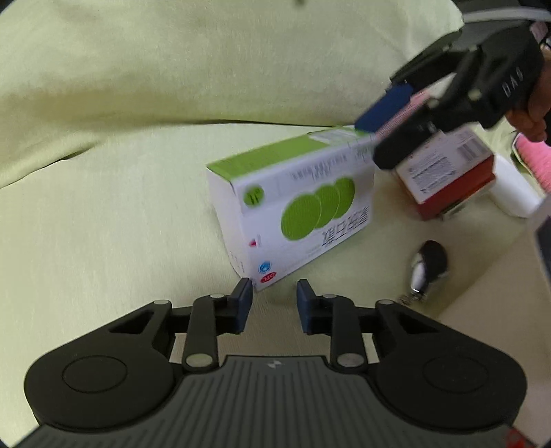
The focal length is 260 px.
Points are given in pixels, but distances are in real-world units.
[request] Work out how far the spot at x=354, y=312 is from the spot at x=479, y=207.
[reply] 12.5 inches
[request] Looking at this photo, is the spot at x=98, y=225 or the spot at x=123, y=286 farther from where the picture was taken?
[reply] the spot at x=98, y=225
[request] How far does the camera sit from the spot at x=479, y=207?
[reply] 10.8 inches
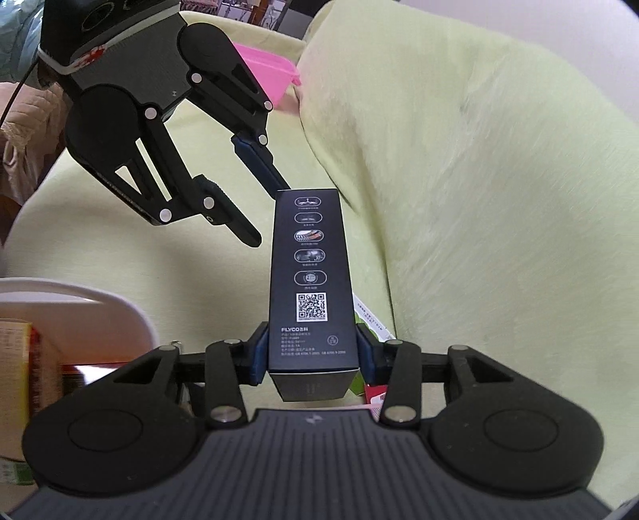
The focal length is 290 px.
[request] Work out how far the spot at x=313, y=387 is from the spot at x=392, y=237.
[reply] 14.5 inches
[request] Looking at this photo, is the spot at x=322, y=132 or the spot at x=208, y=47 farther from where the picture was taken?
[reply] the spot at x=322, y=132
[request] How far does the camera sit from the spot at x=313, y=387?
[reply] 4.9 inches
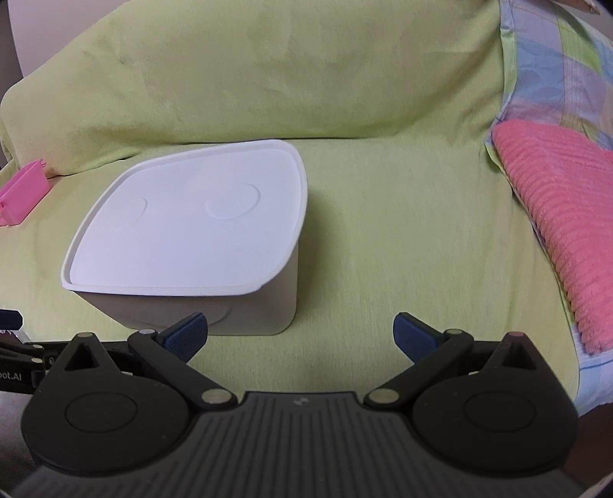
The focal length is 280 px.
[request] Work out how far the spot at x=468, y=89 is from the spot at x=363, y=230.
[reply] 16.9 inches
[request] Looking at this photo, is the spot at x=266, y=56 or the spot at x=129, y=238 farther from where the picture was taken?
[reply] the spot at x=266, y=56
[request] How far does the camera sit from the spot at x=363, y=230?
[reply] 16.2 inches
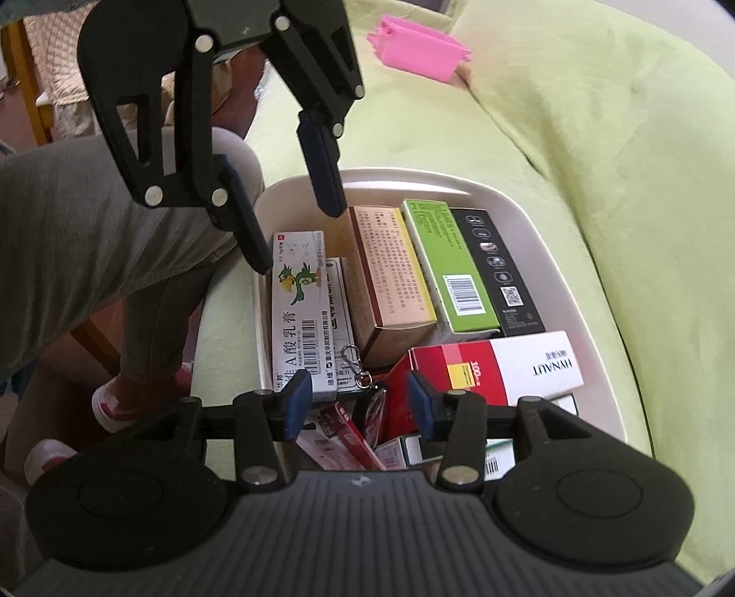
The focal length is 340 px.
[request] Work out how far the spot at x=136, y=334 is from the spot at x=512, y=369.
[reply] 16.6 inches
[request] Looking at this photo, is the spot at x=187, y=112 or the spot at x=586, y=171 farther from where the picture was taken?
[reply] the spot at x=586, y=171
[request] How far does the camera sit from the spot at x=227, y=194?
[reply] 5.4 inches
